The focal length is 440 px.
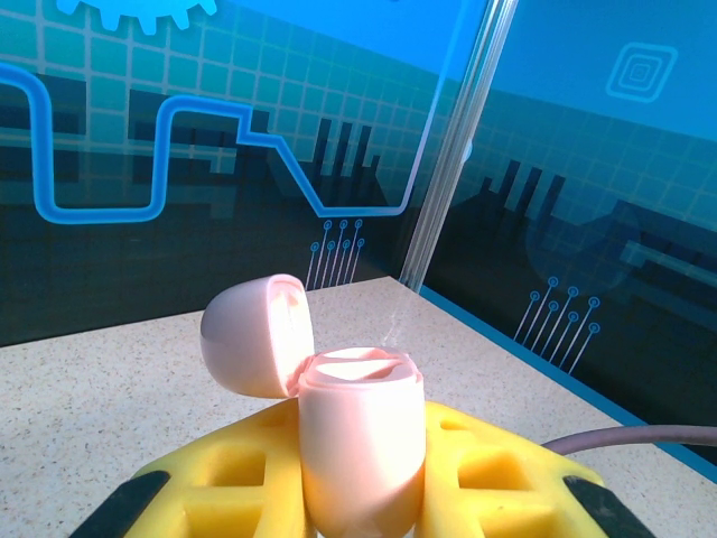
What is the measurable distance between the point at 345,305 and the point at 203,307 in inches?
9.50

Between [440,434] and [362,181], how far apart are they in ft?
2.31

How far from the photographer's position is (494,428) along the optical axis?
0.245 feet

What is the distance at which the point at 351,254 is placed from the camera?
32.15 inches

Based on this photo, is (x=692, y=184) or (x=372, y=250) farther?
(x=372, y=250)

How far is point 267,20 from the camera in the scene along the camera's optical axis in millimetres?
523

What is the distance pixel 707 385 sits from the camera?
2.021ft

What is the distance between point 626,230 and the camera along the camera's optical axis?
66.9cm

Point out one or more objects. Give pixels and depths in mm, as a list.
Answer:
- pink charging case [359,392]: 61 mm

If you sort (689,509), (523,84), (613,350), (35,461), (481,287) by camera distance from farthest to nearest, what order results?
(481,287) → (523,84) → (613,350) → (689,509) → (35,461)

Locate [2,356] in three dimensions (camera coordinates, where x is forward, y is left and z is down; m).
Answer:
(0.462, 0.381, 0.095)

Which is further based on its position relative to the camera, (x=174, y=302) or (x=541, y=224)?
(x=541, y=224)

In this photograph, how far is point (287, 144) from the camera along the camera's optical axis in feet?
2.03

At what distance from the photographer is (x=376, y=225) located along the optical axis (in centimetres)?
83.2

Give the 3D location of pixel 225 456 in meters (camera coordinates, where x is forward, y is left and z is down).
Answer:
(0.070, 0.021, 0.030)

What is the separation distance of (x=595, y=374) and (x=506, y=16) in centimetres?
63.2

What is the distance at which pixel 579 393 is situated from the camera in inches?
28.13

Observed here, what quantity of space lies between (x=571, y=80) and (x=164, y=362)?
738 mm
